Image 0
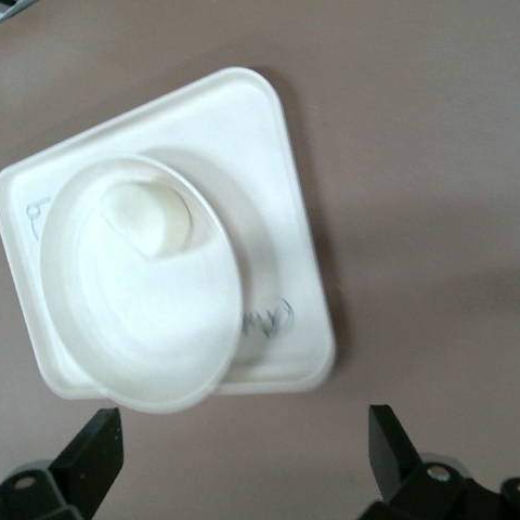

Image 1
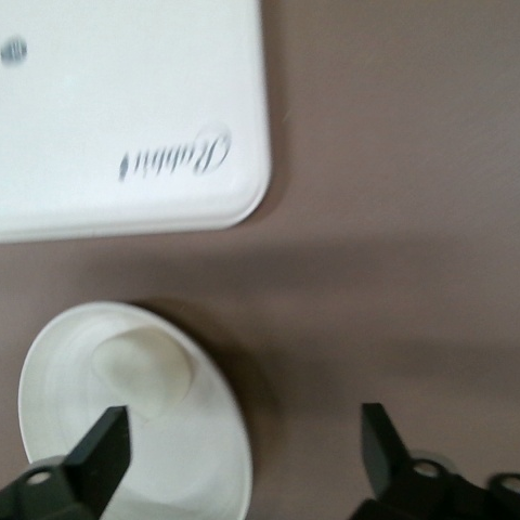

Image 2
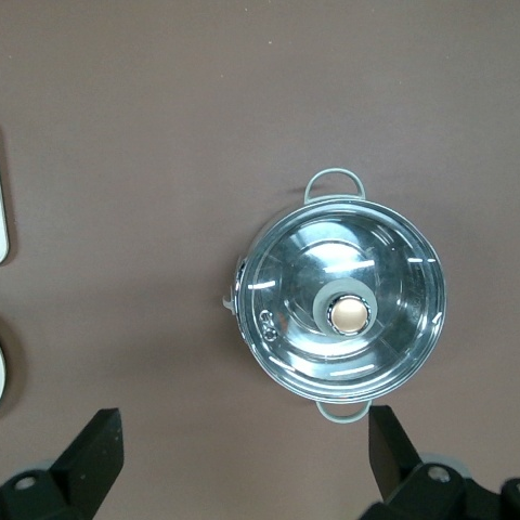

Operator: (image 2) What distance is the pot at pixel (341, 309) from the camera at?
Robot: Somewhere near 17.4 in.
